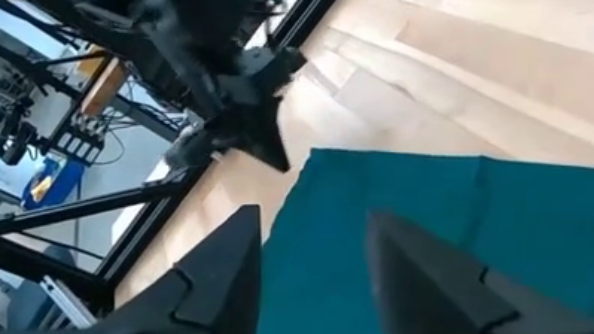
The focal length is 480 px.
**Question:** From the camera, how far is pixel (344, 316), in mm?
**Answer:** From where the picture was taken, pixel (344, 316) is about 407 millimetres away.

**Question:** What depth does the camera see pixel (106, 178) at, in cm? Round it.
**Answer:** The estimated depth of pixel (106, 178) from the camera is 297 centimetres.

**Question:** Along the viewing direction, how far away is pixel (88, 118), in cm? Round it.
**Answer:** Pixel (88, 118) is at a depth of 200 centimetres.

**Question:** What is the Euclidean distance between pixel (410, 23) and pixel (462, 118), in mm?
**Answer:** A straight line from pixel (410, 23) to pixel (462, 118) would be 170 millimetres long.

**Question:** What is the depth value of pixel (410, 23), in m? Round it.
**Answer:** The camera sees pixel (410, 23) at a depth of 0.54 metres.

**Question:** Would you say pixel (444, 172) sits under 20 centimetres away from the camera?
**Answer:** No.

